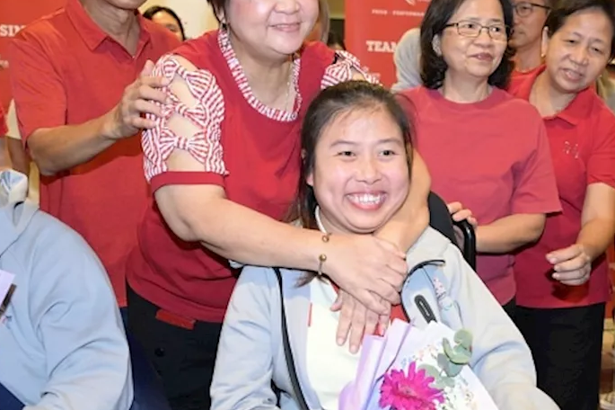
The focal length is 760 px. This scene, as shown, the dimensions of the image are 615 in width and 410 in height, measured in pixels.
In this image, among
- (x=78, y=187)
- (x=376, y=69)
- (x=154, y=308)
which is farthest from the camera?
(x=376, y=69)

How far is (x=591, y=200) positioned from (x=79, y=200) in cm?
152

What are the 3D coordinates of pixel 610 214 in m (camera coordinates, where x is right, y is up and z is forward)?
(0.92, -0.03, 2.22)

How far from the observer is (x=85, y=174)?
7.31 ft

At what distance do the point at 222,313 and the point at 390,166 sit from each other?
0.58m

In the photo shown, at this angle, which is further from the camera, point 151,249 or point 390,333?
point 151,249

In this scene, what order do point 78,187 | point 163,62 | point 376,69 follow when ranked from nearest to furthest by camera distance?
1. point 163,62
2. point 78,187
3. point 376,69

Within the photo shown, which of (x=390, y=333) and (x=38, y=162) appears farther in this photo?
(x=38, y=162)

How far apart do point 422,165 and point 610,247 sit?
935 millimetres

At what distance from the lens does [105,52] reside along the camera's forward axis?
2247 mm

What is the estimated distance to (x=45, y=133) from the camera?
2.00m

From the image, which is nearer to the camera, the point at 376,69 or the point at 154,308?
the point at 154,308

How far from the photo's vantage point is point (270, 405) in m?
1.44

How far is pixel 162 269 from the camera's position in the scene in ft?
5.98

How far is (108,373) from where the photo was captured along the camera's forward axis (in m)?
1.50

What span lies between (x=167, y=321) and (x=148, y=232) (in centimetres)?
21

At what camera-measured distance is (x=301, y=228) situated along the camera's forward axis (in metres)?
1.46

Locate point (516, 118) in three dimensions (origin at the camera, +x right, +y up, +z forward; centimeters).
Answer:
(59, 25, 210)

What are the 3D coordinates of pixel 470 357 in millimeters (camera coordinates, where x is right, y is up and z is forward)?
(293, -274, 1350)

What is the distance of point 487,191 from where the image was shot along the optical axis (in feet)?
6.71

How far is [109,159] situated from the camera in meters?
2.24

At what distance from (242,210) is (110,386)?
0.41m

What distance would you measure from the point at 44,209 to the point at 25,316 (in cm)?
88
